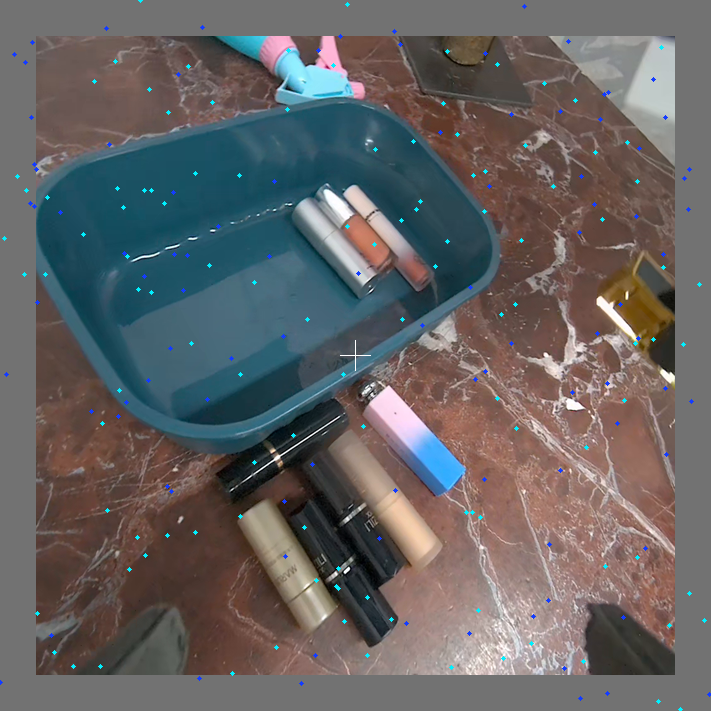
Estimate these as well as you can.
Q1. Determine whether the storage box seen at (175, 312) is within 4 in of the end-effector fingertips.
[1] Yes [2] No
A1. 2

